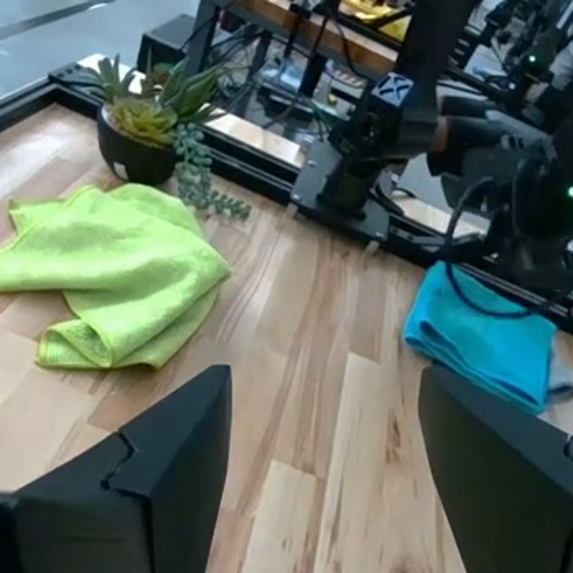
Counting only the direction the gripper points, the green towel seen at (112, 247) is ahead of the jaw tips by 0.334 m.
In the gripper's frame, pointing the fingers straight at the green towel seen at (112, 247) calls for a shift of 0.156 m to the left and 0.054 m down.
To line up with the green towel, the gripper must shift left.
